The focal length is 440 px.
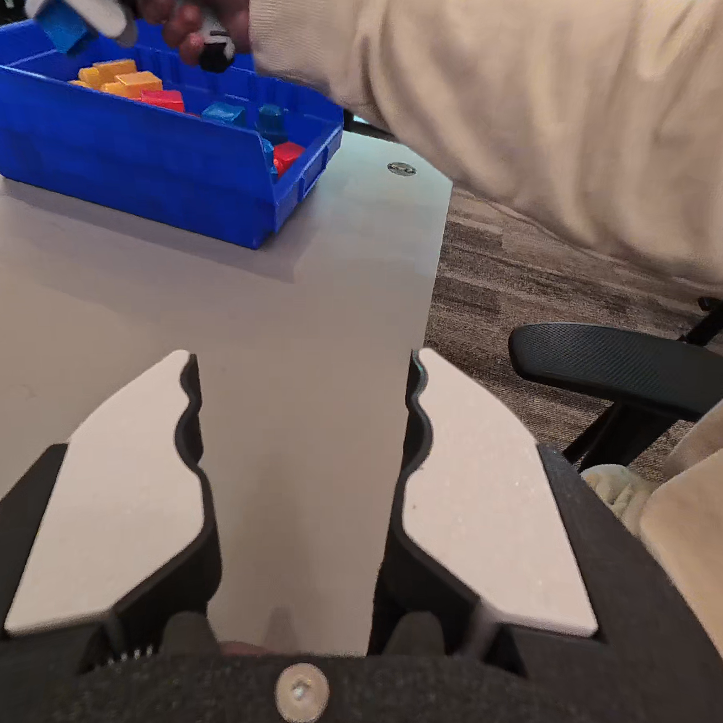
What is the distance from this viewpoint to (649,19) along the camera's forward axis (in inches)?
11.56

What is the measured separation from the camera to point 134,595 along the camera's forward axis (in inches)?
2.25

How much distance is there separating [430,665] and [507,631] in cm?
1.5

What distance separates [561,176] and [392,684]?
0.346 meters

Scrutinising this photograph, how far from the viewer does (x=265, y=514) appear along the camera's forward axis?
8.91 inches

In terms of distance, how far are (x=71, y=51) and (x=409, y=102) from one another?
28.6cm

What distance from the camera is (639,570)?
0.230 ft

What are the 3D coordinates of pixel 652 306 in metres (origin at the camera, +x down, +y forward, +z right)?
(-0.202, 1.908, 1.101)

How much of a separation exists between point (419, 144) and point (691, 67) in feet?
0.518

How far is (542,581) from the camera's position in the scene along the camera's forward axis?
2.62 inches

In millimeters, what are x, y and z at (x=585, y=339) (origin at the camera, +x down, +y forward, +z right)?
(-18, 460, 209)

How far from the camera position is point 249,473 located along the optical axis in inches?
9.48

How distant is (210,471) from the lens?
0.236 metres

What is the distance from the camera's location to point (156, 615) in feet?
0.198

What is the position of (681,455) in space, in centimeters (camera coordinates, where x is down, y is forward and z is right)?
(7.1, 35.2, 22.7)

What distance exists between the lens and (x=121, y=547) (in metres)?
0.063
